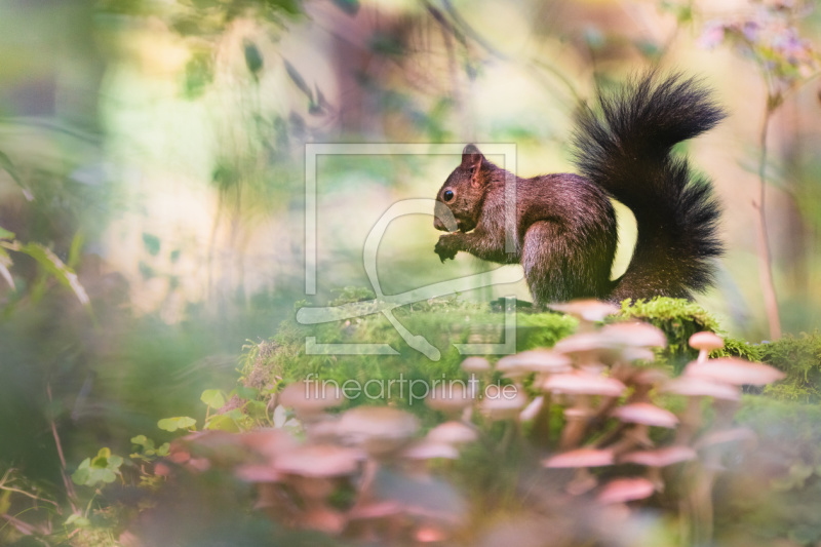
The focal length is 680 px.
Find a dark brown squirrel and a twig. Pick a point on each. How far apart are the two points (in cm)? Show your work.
Dark brown squirrel: pixel (586, 206), depth: about 54.6 cm
Twig: pixel (763, 228), depth: about 53.0 cm
Gap in the image plane: about 13.5 cm
Depth gap = 54.6 - 53.0 = 1.6 cm
Distance = sqrt(gap in the image plane^2 + depth gap^2) = sqrt(13.5^2 + 1.6^2) = 13.6 cm
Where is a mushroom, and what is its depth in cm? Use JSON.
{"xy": [734, 372], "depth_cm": 36.1}
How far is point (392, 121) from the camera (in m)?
0.530
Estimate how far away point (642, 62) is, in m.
0.520
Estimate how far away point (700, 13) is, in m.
0.513
